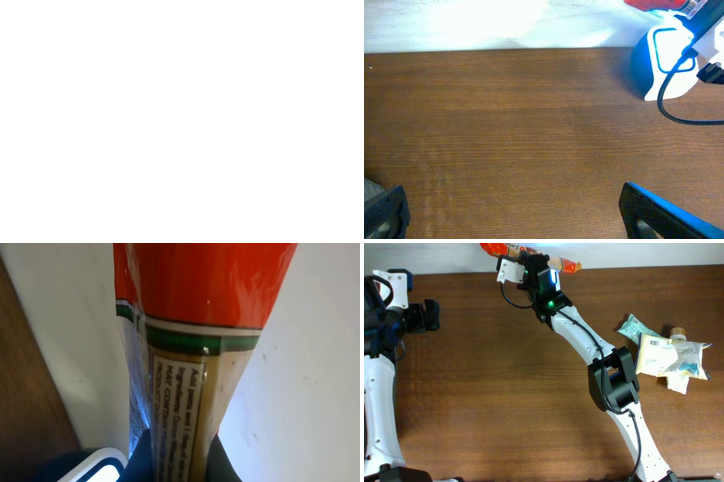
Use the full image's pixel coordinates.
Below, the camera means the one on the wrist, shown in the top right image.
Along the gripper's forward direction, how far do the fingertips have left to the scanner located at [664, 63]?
Approx. 327 millimetres.
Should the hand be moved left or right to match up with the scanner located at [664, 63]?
Right.
